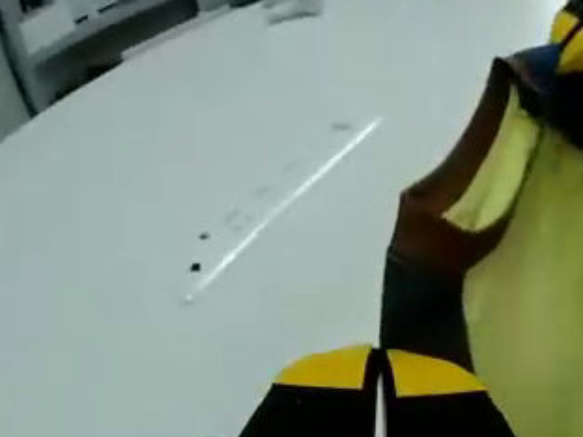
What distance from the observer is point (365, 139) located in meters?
0.41

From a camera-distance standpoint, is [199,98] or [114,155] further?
[199,98]

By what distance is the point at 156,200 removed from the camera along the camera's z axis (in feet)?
1.28

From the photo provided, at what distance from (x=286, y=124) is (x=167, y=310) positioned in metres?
0.26

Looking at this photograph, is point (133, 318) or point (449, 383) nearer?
point (449, 383)

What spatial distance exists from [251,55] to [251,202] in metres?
0.40

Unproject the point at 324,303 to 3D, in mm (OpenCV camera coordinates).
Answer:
(21, 59, 273)

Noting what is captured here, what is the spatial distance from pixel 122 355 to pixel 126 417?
5.0 cm

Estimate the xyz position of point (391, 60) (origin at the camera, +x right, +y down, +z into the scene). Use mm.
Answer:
(146, -239, 552)

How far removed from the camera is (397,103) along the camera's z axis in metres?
0.45

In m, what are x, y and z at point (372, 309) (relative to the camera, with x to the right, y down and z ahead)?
(0.053, 0.062, 0.262)

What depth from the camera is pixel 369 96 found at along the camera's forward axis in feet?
1.57

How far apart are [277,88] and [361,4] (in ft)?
1.53

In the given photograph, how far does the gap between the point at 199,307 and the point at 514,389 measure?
0.22m

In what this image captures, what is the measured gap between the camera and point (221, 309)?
28.4 centimetres

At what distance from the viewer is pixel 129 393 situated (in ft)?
0.80

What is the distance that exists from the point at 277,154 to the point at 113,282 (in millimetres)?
211

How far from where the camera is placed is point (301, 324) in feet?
0.86

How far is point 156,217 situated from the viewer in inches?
14.65

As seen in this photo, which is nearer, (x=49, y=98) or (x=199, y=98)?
(x=199, y=98)

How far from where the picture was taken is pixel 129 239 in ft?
1.16

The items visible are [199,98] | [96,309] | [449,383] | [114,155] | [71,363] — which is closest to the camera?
[449,383]

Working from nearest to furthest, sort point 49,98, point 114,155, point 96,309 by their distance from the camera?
1. point 96,309
2. point 114,155
3. point 49,98
